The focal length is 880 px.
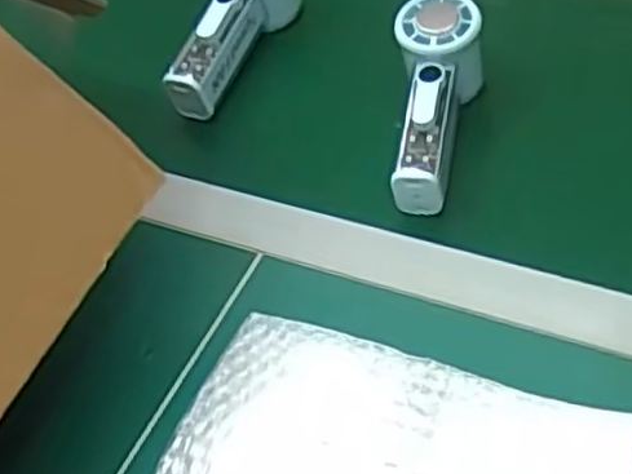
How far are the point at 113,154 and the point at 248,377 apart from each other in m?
0.136

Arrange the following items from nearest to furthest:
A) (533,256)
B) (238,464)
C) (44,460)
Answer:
(238,464)
(44,460)
(533,256)

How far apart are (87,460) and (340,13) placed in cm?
41.1

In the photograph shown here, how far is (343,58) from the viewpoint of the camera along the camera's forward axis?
746mm

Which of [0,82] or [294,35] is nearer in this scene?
[0,82]

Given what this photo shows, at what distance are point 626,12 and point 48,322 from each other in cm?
54.9

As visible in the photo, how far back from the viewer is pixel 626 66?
0.771m

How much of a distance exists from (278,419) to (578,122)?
0.483 meters

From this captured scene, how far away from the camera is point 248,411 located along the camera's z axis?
0.441 meters

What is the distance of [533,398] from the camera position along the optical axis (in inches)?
16.13

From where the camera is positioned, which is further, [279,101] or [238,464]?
[279,101]

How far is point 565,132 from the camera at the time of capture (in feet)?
2.608

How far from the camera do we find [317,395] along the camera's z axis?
17.12 inches

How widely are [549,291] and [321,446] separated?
0.182 m

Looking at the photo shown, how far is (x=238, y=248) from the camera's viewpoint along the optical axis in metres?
0.547

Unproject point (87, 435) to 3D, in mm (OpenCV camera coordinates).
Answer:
(-119, 107, 489)

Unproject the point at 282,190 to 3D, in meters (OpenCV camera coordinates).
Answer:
(-0.026, -0.039, 0.761)

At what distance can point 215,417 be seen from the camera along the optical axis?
0.443m

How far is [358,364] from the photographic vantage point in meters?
0.438

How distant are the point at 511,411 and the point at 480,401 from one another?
0.016 metres

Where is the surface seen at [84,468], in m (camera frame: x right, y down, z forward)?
(-0.120, 0.123, 0.484)

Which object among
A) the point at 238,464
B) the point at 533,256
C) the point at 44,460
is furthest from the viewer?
the point at 533,256

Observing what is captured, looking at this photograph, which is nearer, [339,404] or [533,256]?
[339,404]
